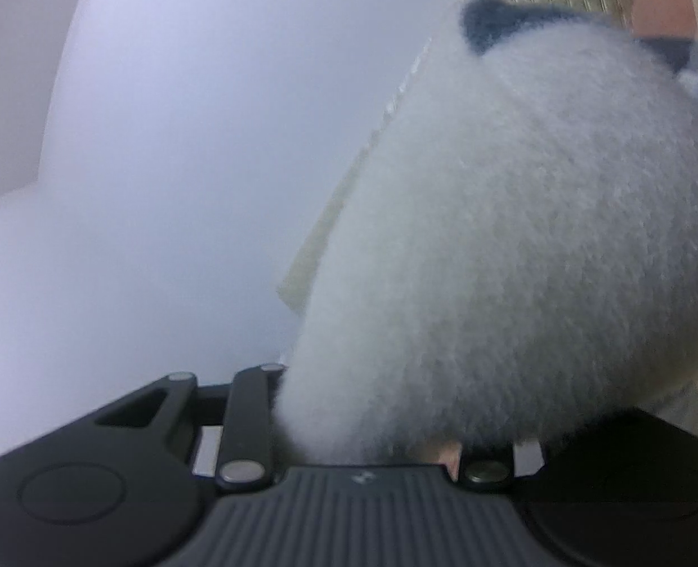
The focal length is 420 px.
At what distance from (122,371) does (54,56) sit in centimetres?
143.5

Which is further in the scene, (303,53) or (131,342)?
(131,342)

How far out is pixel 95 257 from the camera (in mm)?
1720

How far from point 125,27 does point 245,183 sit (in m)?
0.866

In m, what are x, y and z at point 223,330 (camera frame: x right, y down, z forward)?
(-0.564, 0.214, 1.810)

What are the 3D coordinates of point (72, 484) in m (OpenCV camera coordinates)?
(-0.043, 0.032, 0.048)

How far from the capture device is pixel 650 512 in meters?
0.040

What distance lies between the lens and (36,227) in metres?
1.573

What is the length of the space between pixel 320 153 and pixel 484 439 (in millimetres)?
1324

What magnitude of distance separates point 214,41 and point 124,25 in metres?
0.486

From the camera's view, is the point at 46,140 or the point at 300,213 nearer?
the point at 300,213

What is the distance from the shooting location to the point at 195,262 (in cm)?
168.7

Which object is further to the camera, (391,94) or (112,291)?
(112,291)

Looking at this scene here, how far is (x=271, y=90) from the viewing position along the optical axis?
4.121ft

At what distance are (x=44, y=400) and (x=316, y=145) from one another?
53.38 inches

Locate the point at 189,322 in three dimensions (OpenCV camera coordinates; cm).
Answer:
(-72.8, 18.8, 181.4)

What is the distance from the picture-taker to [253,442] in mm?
69

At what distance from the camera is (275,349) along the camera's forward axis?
1767 millimetres

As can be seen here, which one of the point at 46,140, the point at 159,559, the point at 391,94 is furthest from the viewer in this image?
the point at 46,140

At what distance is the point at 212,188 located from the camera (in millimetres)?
1500

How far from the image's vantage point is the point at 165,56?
1.304m

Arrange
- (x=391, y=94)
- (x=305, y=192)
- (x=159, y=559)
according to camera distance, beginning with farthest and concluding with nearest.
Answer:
(x=305, y=192)
(x=391, y=94)
(x=159, y=559)

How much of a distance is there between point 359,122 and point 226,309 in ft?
3.228
